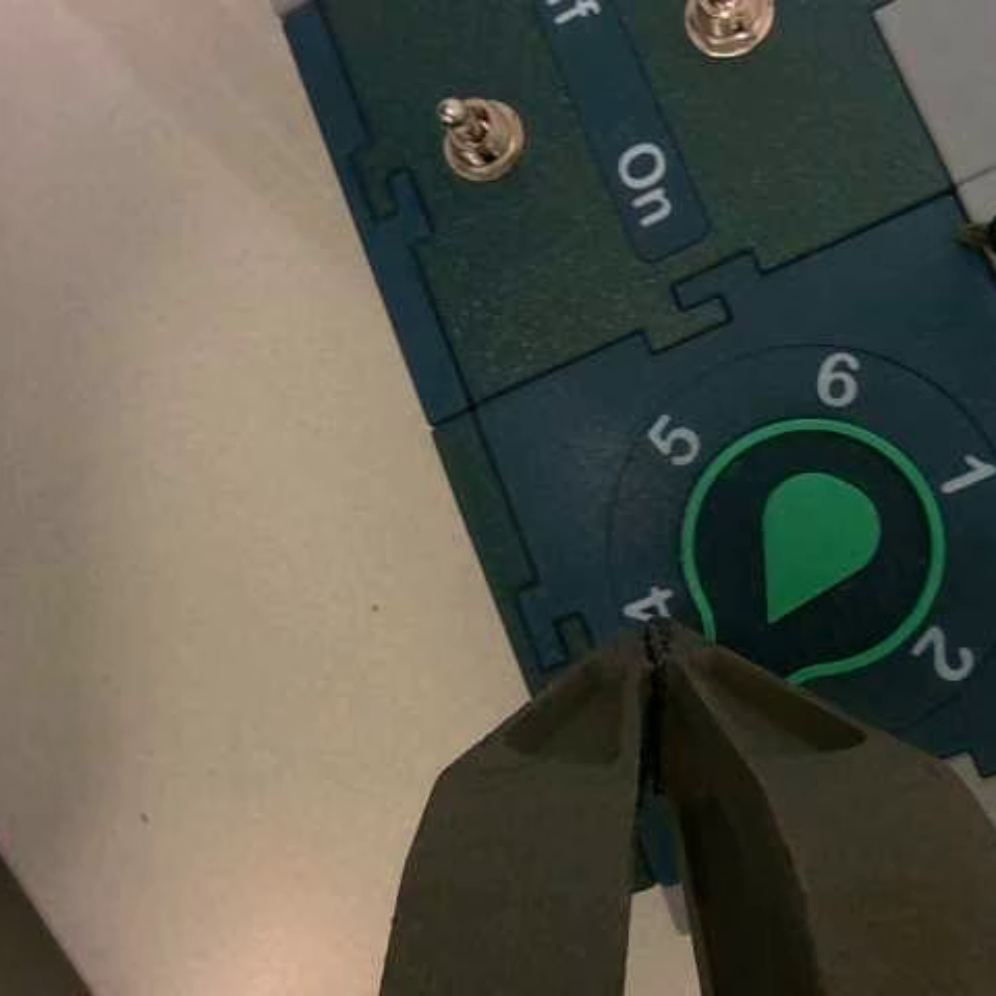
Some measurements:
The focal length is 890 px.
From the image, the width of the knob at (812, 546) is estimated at 1.6 inches.
